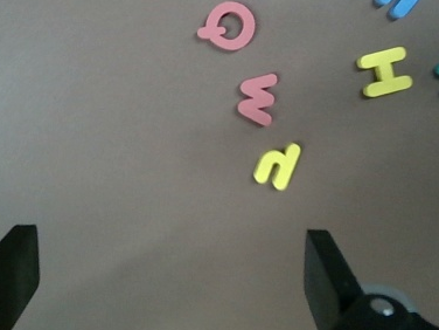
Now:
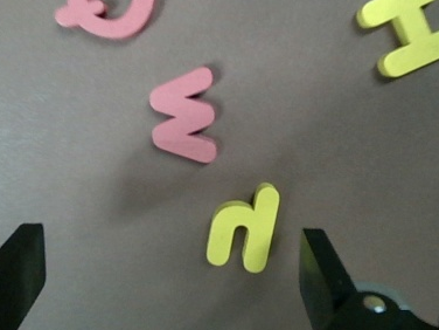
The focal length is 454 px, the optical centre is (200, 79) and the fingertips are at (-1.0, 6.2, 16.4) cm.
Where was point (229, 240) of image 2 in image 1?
[269, 170]
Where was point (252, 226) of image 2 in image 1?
[282, 164]
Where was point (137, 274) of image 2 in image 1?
[213, 181]
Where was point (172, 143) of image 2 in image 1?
[248, 112]
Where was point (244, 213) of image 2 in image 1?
[279, 156]
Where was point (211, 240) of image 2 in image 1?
[258, 168]
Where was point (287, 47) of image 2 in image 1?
[317, 71]
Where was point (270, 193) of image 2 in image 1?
[295, 148]
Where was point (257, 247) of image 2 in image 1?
[283, 176]
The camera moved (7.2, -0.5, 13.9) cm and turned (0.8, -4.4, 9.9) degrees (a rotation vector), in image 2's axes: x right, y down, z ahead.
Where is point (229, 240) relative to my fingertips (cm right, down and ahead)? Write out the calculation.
Same point in image 1: (269, 170)
Lens distortion: small
Without the rotation = (269, 170) rotated by (-0.8, 4.4, -9.9) degrees = (321, 162)
Shift in x = 321 - 229 = 92 px
Pixels from centre = 321 - 200 = 121 px
Depth = (focal length · move right - pixels from centre · move ahead) / shift = (454 · 7.2 - 121 · 13.9) / 92 = (3268.8 - 1681.9) / 92 = 1586.9 / 92 = 17.2 cm
Right of the camera = (x - centre x) · depth / focal length = (229 - 200) · 17.2 / 454 = 1.1 cm
Down from the camera = (y - centre y) · depth / focal length = (240 - 79) · 17.2 / 454 = 6.1 cm
From the fingertips = (right, down, depth) - fingertips = (1.1, 6.1, 17.2) - (-1.0, 6.2, 16.4) = (2.1, -0.1, 0.8) cm
Is that point where the fingertips would close? maybe
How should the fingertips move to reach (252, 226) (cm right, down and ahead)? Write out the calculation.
Same point in image 1: (282, 164)
Lens distortion: small
Without the rotation = (282, 164) rotated by (-0.8, 4.4, -9.9) degrees = (333, 153)
Shift in x = 333 - 252 = 81 px
Pixels from centre = 333 - 200 = 133 px
Depth = (focal length · move right - pixels from centre · move ahead) / shift = (454 · 7.2 - 133 · 13.9) / 81 = (3268.8 - 1848.7) / 81 = 1420.1 / 81 = 17.5 cm
Right of the camera = (x - centre x) · depth / focal length = (252 - 200) · 17.5 / 454 = 2.0 cm
Down from the camera = (y - centre y) · depth / focal length = (226 - 79) · 17.5 / 454 = 5.7 cm
From the fingertips = (right, down, depth) - fingertips = (2.0, 5.7, 17.5) - (-1.0, 6.2, 16.4) = (3.0, -0.5, 1.1) cm
Is that point where the fingertips would close? maybe
